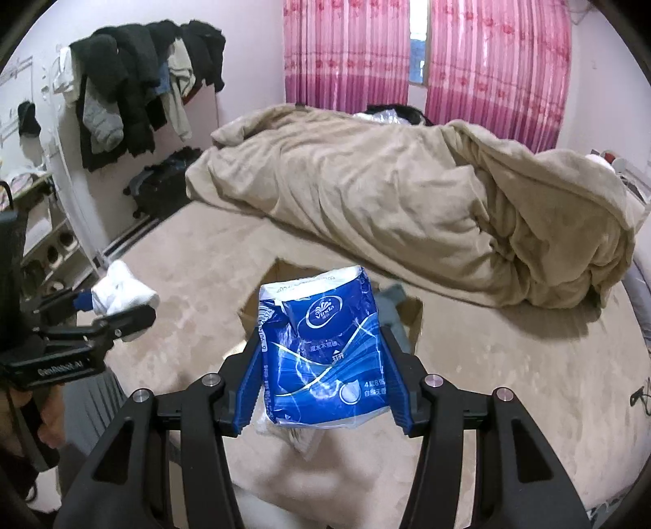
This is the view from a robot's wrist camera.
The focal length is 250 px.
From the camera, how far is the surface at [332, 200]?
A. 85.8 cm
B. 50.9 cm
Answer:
B
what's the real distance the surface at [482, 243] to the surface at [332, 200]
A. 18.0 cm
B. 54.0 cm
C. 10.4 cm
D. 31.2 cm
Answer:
D
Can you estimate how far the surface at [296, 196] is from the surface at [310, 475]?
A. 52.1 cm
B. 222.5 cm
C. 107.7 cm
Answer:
A
